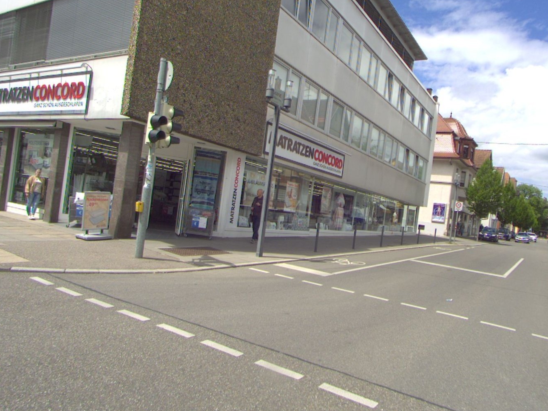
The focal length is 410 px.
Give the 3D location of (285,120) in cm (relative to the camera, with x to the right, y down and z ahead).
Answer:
(45, -301, 1497)

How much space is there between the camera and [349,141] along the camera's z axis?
19598 millimetres

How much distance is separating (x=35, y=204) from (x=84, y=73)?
4322 millimetres

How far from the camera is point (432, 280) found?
1038 centimetres

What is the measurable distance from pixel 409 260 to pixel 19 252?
11.6 metres

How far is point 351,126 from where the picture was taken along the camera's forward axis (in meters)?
19.6

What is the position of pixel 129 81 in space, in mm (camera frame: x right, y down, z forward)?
(-3309, -2742, 9714)

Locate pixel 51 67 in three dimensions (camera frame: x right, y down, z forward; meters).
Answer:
(-6.41, -3.85, 12.37)

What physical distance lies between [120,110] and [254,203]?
195 inches

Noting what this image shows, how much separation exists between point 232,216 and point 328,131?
652 centimetres

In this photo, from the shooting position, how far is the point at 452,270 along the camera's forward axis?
1304 centimetres

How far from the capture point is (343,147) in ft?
62.4

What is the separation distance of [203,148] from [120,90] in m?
3.42

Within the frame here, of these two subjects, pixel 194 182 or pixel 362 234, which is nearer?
pixel 194 182

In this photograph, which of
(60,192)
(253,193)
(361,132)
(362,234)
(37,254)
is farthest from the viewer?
(362,234)

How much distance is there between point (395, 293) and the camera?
320 inches

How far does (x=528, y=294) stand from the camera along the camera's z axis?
990cm

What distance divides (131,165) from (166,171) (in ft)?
64.0

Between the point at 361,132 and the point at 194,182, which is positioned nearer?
the point at 194,182

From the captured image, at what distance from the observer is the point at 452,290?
30.4ft

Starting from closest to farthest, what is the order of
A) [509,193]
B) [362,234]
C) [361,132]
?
[361,132] → [362,234] → [509,193]

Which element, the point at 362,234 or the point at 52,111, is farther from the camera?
the point at 362,234

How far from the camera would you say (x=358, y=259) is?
13.0 meters
